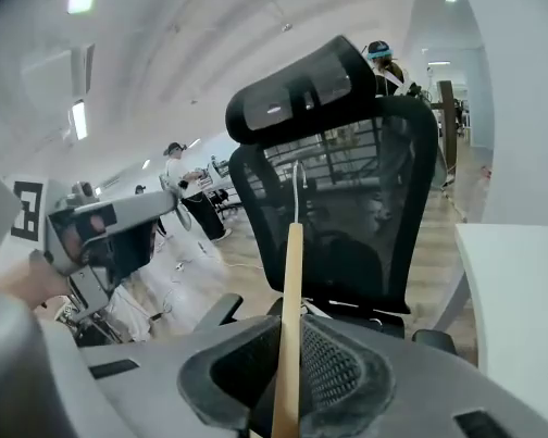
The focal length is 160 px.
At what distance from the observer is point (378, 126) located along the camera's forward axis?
0.27 m

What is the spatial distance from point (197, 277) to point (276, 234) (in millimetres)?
1901

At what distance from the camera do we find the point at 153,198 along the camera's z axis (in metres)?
0.15

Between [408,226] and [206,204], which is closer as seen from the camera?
[408,226]

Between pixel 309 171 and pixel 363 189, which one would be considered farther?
pixel 309 171

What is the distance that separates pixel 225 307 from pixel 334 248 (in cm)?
37.5

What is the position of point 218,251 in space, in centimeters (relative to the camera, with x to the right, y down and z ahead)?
(-82.4, 46.6, 234.6)

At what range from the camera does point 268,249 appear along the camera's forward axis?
53.2 cm

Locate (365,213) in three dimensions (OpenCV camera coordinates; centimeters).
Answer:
(20.3, -1.5, 33.5)

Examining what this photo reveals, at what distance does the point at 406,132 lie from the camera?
0.768ft

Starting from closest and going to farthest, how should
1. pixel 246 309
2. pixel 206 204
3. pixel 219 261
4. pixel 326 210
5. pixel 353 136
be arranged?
pixel 353 136, pixel 326 210, pixel 246 309, pixel 219 261, pixel 206 204

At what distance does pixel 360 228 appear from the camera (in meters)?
0.35

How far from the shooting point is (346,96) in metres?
0.26

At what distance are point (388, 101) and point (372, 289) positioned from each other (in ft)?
1.41

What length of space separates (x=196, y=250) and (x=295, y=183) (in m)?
2.73

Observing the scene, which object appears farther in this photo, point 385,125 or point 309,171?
point 309,171

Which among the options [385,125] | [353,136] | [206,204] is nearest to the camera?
[385,125]

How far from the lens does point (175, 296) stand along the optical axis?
1787mm

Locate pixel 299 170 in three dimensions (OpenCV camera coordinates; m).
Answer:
(0.062, -0.122, 0.403)

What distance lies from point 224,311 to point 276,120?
551 millimetres

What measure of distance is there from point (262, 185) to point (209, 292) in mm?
1582

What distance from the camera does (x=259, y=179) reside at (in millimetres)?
479

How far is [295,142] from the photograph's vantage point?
0.39m
